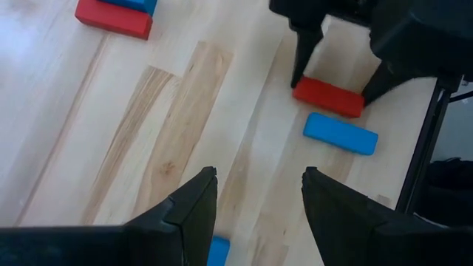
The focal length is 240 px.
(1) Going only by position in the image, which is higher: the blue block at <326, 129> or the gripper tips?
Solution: The blue block at <326, 129> is higher in the image.
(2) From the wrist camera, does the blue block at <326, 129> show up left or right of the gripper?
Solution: The answer is right.
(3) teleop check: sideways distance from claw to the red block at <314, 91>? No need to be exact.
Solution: Looks like 7 centimetres right.
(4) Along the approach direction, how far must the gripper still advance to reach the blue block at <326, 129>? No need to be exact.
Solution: About 14 centimetres, forward only.
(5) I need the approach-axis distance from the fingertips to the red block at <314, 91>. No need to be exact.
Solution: 16 centimetres from the fingertips.
